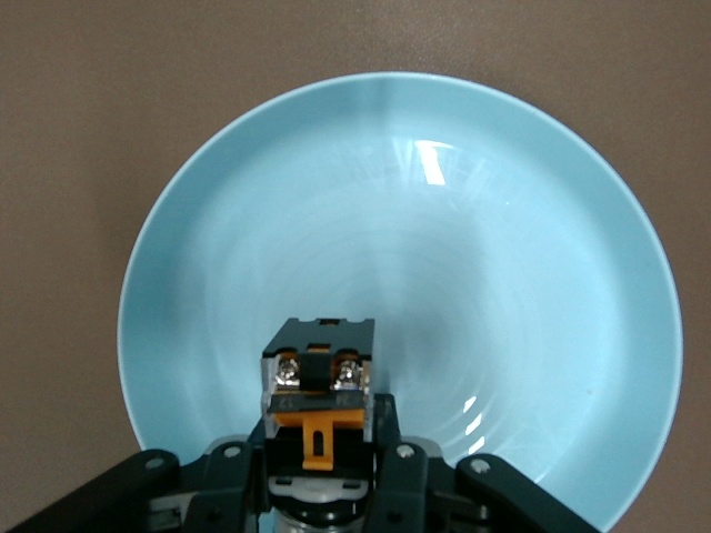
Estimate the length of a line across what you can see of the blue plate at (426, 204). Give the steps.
Actual span ≈ 17.5 cm
Edge pixels: (137, 240), (680, 328)
Span in the image = sqrt((680 - 137)^2 + (328 - 240)^2) = 550 px
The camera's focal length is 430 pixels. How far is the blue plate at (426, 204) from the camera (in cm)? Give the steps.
Depth = focal length * actual span / span in the image = 430 * 17.5 / 550 = 13.7 cm
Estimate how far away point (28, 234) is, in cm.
16.5
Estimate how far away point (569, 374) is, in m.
0.15
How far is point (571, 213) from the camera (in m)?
0.14
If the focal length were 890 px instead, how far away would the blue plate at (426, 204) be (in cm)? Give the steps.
Depth = focal length * actual span / span in the image = 890 * 17.5 / 550 = 28.3 cm
